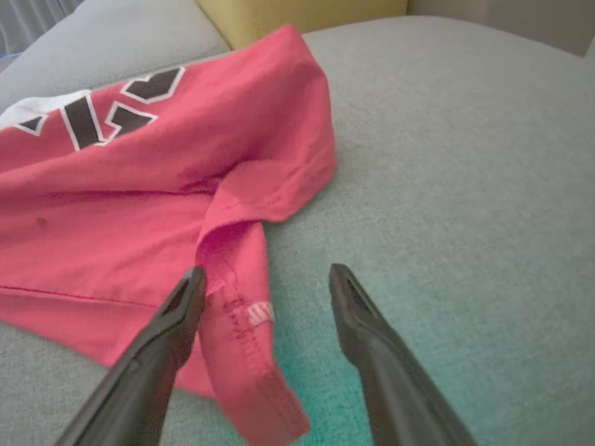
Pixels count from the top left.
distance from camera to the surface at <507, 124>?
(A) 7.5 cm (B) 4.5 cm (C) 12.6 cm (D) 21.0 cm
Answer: D
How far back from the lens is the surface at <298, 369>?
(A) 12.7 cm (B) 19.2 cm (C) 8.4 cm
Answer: A
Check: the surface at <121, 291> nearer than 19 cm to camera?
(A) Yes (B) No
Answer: A
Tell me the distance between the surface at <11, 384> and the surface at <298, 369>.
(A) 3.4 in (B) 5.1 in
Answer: B
